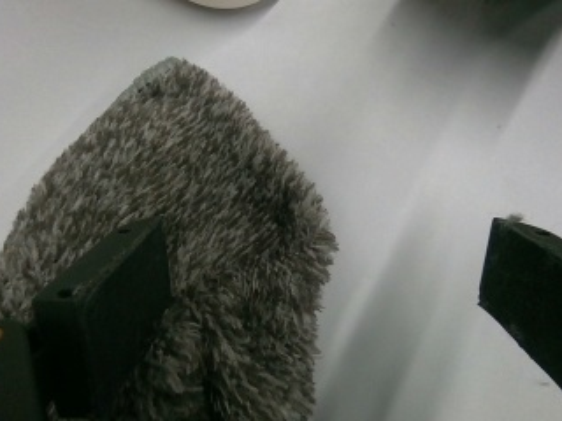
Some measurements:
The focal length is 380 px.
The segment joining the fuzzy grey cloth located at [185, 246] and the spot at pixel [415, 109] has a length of 10.9 cm.
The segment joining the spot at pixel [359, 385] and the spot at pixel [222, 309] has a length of 5.9 cm.
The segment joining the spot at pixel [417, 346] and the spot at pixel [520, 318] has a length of 5.0 cm.
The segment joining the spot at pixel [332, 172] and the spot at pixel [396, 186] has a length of 2.5 cm.
